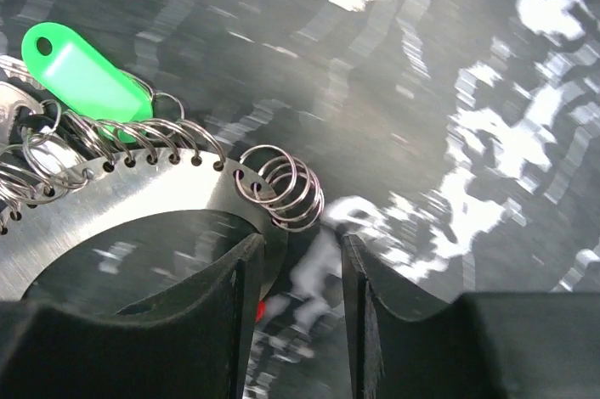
Is the green-tagged key leftwards compared to the claw? Yes.
Report the distance the green-tagged key lies ahead of the fingertips along the gripper's heading. (in metres) 0.032
